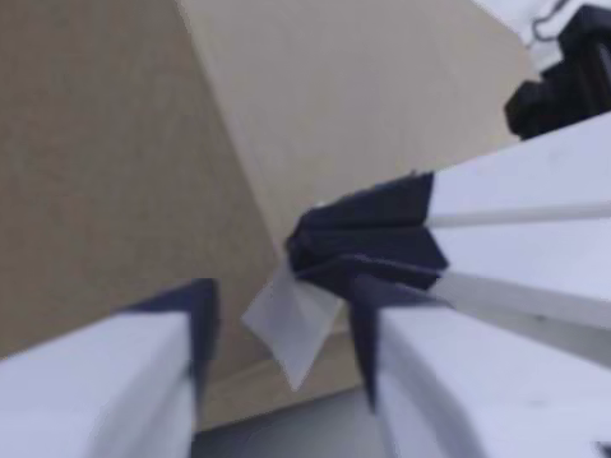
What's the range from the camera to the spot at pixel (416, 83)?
11.8 inches
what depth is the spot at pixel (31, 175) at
8.2 inches
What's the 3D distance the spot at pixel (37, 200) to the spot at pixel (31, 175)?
0.3 inches
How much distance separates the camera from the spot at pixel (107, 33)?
7.6 inches
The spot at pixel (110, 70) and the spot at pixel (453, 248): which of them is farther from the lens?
the spot at pixel (110, 70)
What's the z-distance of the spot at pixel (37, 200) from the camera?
8.2 inches
